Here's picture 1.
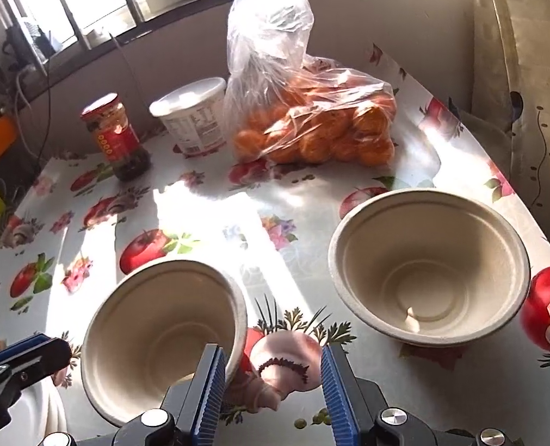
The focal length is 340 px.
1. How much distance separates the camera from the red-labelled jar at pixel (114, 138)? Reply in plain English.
The red-labelled jar at pixel (114, 138) appears at a camera distance of 456 mm.
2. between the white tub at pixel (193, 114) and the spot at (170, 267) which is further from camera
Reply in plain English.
Measured from the camera, the farther of the white tub at pixel (193, 114) and the spot at (170, 267) is the white tub at pixel (193, 114).
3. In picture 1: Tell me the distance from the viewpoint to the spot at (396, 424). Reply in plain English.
The distance from the camera to the spot at (396, 424) comes out to 69 mm.
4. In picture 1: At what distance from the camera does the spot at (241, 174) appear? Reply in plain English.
The spot at (241, 174) has a depth from the camera of 414 mm.
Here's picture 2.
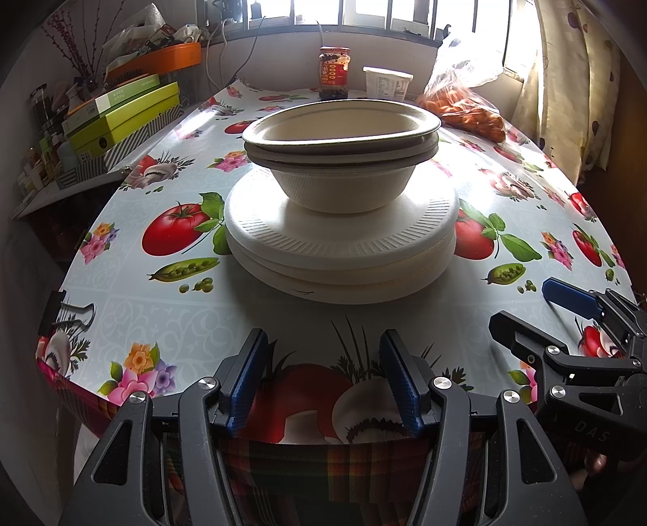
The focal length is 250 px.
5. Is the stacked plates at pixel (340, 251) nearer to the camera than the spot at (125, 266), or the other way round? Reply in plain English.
Checking the spot at (125, 266) against the stacked plates at pixel (340, 251), the one with less depth is the stacked plates at pixel (340, 251).
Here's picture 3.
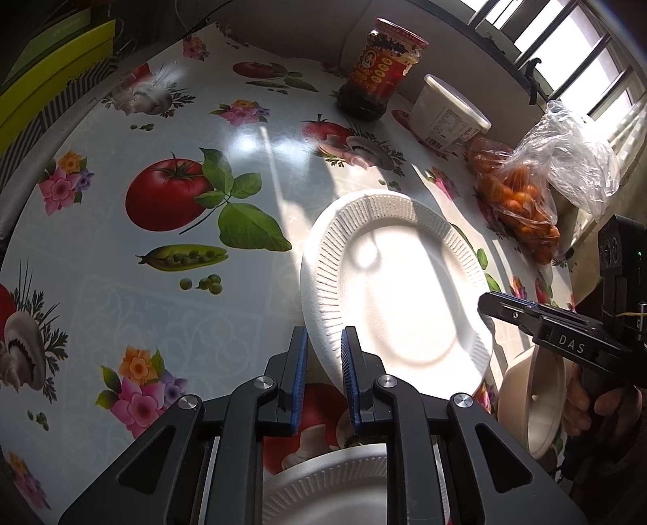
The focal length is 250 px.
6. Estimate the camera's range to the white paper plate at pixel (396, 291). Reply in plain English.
Along the camera's viewing axis, the white paper plate at pixel (396, 291) is 165 mm out.
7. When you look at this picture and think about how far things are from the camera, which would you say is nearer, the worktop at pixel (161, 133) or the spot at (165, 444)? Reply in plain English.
Checking the worktop at pixel (161, 133) against the spot at (165, 444), the one with less depth is the spot at (165, 444).
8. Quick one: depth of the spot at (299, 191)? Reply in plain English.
The distance from the camera to the spot at (299, 191) is 181 mm.
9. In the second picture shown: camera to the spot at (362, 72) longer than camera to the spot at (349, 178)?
yep
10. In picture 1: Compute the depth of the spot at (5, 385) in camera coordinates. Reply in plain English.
The picture puts the spot at (5, 385) at a depth of 106 mm.
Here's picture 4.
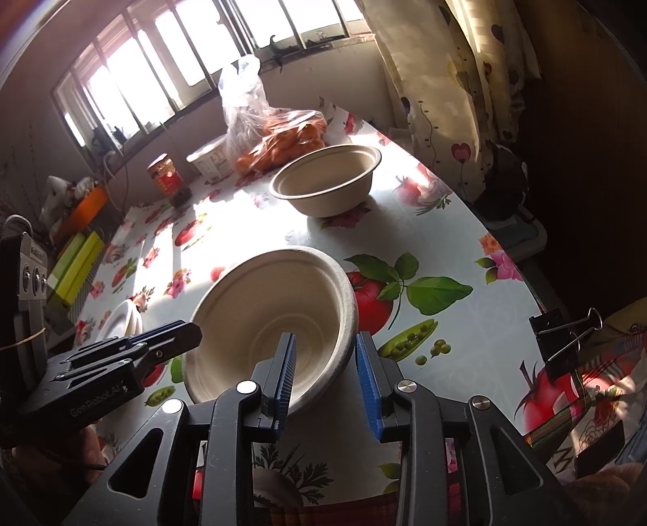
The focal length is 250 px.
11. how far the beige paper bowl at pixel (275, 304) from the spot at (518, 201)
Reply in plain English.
Measured in 3D, the distance from the beige paper bowl at pixel (275, 304) to the spot at (518, 201) is 683 mm.
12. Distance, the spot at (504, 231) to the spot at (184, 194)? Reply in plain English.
The distance separating the spot at (504, 231) and the spot at (184, 194) is roughly 848 mm.
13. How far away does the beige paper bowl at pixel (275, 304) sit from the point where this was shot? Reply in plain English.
The camera sees the beige paper bowl at pixel (275, 304) at a depth of 194 mm.
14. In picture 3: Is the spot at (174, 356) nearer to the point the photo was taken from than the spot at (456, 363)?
yep
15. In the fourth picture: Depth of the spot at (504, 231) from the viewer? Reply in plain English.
The depth of the spot at (504, 231) is 537 mm.
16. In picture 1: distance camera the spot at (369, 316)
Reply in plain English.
The estimated depth of the spot at (369, 316) from the camera is 168 mm.
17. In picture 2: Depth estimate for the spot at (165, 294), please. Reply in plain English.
Judging by eye, the spot at (165, 294) is 144 mm from the camera.
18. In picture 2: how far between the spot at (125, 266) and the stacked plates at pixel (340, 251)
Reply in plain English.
The straight-line distance between the spot at (125, 266) and the stacked plates at pixel (340, 251) is 175 mm.
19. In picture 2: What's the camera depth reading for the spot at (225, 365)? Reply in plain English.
The scene depth at the spot at (225, 365) is 90 mm.
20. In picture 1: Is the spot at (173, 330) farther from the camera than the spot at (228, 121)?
nope
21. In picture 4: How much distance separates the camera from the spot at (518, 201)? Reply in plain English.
The camera sees the spot at (518, 201) at a depth of 499 mm.
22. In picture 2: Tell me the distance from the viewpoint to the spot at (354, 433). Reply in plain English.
The z-distance from the camera to the spot at (354, 433) is 93 mm.
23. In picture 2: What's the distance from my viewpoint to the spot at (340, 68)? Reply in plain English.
Seen from the camera, the spot at (340, 68) lies at a depth of 396 mm.
